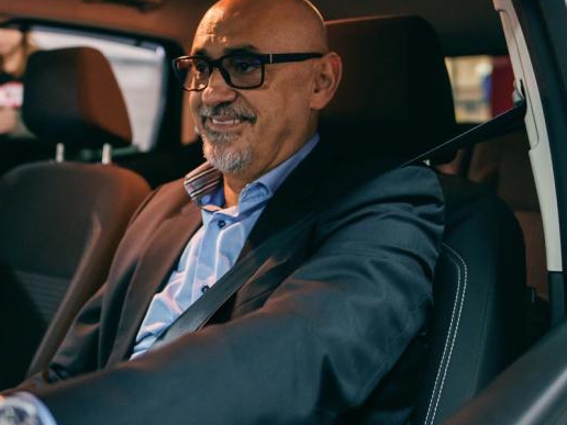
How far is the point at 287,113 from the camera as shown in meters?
1.83

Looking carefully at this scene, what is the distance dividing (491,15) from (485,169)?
649 mm

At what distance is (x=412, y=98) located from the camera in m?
1.69

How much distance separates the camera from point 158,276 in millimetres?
1794

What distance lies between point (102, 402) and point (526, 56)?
924 mm

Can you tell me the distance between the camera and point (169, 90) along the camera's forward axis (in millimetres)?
4376

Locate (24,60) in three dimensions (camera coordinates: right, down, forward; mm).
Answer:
(-1061, -621, 3481)

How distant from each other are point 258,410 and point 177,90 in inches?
138

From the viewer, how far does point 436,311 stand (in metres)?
1.52

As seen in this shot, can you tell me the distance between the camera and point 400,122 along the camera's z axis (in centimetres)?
170

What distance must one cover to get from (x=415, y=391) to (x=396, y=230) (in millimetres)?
272

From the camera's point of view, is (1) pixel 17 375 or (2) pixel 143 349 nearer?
(2) pixel 143 349

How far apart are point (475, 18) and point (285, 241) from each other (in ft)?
5.82

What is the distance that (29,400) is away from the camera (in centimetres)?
83

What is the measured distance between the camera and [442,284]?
1554mm

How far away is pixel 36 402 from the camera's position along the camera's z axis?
831 mm

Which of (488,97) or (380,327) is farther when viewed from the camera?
(488,97)

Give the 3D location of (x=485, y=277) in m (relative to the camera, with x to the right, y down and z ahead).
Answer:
(0.35, 0.11, 1.54)

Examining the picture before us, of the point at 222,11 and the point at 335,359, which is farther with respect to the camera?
the point at 222,11

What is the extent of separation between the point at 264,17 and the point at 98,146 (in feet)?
4.26

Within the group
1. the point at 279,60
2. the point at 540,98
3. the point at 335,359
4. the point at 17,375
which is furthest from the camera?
the point at 17,375

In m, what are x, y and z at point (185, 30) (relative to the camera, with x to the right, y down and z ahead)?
(-0.46, -0.84, 3.99)

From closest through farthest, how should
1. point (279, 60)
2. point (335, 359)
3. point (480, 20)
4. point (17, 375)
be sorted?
point (335, 359) → point (279, 60) → point (17, 375) → point (480, 20)
